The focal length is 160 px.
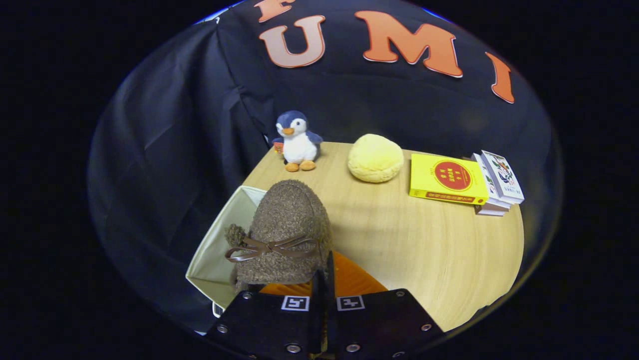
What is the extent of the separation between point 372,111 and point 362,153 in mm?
279

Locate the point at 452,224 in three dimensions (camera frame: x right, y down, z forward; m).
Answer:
(0.358, 0.121, 0.346)

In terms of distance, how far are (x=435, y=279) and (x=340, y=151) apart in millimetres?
574

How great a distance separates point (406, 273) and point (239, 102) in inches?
41.40

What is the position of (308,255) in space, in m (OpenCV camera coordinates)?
(-0.012, 0.061, 0.116)

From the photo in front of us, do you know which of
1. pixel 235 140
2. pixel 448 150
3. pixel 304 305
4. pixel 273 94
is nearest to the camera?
pixel 304 305

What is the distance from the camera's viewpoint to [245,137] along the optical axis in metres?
0.82

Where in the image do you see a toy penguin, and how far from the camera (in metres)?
[298,141], 0.510 metres

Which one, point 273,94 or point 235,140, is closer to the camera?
point 273,94

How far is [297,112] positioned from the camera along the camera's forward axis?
1.553 feet

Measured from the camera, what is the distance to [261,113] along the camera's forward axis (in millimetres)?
766

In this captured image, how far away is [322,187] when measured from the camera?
0.51m

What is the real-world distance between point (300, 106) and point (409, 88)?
48.7 centimetres

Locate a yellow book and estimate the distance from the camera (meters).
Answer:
[448,178], 0.387 meters

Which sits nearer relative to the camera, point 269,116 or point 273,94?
point 273,94

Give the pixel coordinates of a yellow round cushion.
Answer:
(375,158)

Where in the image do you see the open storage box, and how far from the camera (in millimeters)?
(219, 245), 266 millimeters

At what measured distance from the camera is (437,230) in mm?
348

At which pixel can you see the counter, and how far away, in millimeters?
(429, 245), 326 millimeters

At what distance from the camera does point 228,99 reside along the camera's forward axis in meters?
0.63

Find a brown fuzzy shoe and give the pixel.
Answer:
(284, 235)

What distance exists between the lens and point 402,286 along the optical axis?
270 millimetres

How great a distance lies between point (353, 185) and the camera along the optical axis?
495mm
